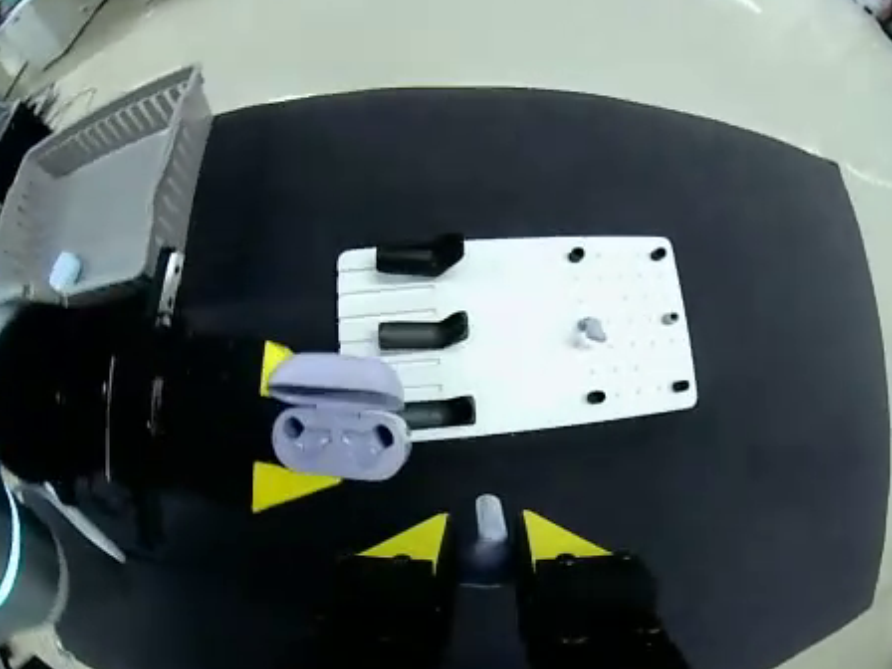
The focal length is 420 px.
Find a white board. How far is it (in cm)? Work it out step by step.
Location: (526, 365)
Edges: (509, 240), (522, 431)
Span in pixels = sqrt((522 - 509)^2 + (431 - 240)^2) = 191 px
True span: about 15.7 cm
Distance = focal length * true span / span in pixels = 420 * 15.7 / 191 = 34.5 cm
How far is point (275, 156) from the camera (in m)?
0.331
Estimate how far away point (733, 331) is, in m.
0.362
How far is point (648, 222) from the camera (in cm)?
36.5
